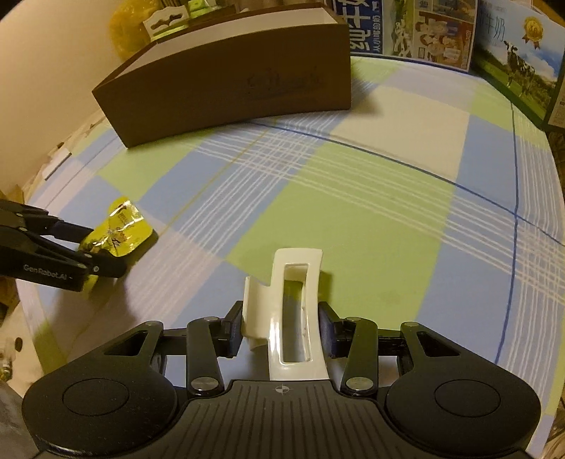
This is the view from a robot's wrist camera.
Compared to the spot at (463,310), how much farther from the lens is the spot at (149,112), in meters? Round it. Roughly 0.14 meters.
What's the range from the camera to the spot at (492,270), in meters? Round it. Around 0.17 meters.
The spot at (405,89) or the spot at (316,40), which one's closer? Looks like the spot at (316,40).
Given 0.12 meters, is the spot at (426,134) nearer the camera than that? no
What's the z-distance of the spot at (310,42) from the camera, in meters? Round it. That's 0.22 meters.
